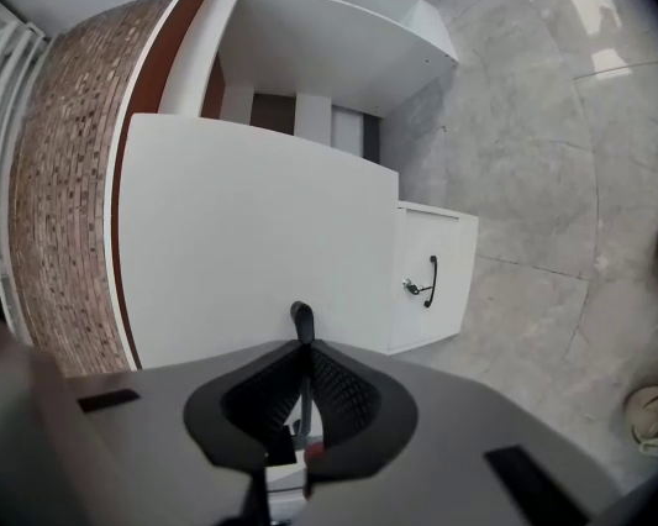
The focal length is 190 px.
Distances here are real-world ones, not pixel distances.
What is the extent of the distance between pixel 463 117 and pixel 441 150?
0.414 ft

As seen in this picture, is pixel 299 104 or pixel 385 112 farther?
pixel 385 112

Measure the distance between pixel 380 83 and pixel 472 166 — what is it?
1.504 ft

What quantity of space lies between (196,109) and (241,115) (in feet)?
1.597

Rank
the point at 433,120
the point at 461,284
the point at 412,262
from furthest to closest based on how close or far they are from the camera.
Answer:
the point at 433,120 > the point at 461,284 > the point at 412,262

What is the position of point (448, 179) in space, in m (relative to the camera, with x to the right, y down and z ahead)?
(0.383, -0.255, 0.510)

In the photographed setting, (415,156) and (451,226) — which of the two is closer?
(451,226)

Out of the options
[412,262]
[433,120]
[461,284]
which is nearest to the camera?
[412,262]

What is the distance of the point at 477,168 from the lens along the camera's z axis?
1.366 ft

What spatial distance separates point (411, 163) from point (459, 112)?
257mm

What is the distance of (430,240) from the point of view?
38.3cm

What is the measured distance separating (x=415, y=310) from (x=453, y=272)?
14.8cm

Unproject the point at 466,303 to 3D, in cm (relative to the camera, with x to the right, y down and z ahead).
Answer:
(39.4, 11.8, 47.8)

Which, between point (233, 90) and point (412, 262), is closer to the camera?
point (412, 262)

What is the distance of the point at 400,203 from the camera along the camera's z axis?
0.336 metres

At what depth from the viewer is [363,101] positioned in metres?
0.643

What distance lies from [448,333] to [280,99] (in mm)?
1029

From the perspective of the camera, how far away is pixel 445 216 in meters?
0.392

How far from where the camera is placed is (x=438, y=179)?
545 mm

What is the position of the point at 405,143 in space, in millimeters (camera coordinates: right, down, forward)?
(324, -481, 661)

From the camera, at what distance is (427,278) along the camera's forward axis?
40.0 centimetres

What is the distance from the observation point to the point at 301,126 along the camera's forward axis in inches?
24.32

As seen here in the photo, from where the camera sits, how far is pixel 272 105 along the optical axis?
59.0cm
